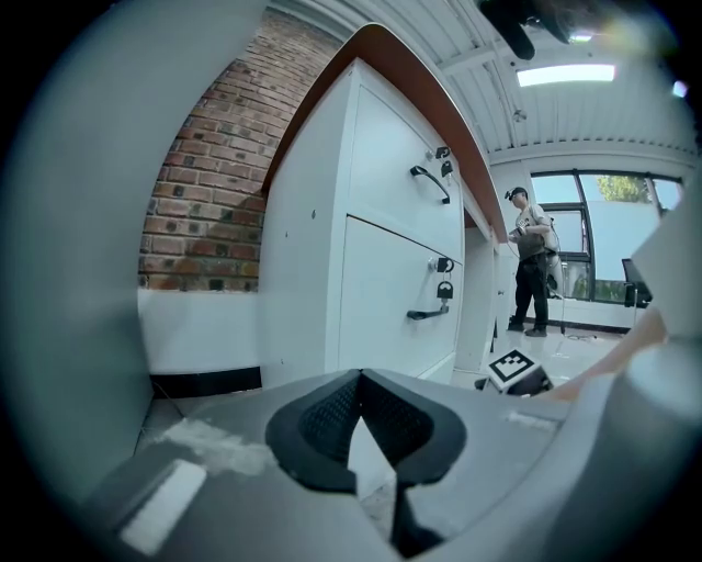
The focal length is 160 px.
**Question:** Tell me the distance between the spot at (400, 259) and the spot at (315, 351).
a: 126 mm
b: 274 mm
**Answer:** a: 126 mm

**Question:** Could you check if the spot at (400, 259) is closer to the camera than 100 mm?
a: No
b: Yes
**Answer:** a: No

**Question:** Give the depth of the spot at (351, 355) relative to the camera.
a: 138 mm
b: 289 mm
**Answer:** a: 138 mm

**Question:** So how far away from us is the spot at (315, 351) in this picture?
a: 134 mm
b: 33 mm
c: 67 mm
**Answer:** a: 134 mm

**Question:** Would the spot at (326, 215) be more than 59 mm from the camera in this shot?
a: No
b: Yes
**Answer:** b: Yes

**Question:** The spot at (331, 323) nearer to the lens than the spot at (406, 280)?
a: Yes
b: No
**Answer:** a: Yes

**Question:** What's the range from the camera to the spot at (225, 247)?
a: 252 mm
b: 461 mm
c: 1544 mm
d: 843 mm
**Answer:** b: 461 mm

